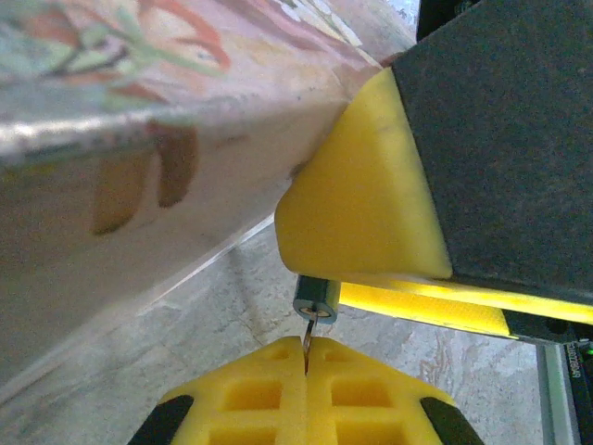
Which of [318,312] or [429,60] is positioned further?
[318,312]

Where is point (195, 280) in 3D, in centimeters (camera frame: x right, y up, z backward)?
(-3.6, -2.0, -12.5)

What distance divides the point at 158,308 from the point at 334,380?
0.065 metres

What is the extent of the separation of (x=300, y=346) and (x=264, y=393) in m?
0.015

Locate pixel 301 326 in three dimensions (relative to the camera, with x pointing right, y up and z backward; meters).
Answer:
(0.000, -0.040, -0.141)

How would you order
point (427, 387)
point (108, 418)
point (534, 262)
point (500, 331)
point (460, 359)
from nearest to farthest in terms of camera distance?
point (534, 262)
point (427, 387)
point (108, 418)
point (500, 331)
point (460, 359)

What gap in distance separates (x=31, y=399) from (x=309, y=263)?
0.230ft

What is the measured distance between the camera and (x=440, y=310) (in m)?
0.116

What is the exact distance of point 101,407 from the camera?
0.088 meters

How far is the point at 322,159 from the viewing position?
0.227 feet

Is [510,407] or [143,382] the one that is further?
[510,407]

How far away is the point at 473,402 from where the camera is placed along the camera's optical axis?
180 mm

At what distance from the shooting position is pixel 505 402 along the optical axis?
0.199 meters

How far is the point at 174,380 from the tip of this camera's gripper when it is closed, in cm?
3.9

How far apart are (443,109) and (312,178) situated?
0.089 feet

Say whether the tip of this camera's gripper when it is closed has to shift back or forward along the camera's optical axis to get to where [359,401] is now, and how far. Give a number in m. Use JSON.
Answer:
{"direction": "back", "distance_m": 0.020}

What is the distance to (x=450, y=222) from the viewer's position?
0.051 metres

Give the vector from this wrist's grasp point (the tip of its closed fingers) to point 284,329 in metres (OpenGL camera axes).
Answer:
(-0.007, -0.005, -0.043)

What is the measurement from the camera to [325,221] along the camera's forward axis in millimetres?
70

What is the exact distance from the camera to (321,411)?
0.060 meters

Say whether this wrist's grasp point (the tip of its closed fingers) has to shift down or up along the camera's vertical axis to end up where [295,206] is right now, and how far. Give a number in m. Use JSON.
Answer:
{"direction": "up", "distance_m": 0.039}

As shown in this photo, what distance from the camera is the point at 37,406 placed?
81 millimetres

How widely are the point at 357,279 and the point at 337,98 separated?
0.033 m

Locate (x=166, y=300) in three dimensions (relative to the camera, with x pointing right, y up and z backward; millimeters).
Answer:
(-42, -24, -114)

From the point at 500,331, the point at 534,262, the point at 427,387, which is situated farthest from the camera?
the point at 500,331

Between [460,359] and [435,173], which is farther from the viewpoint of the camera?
[460,359]
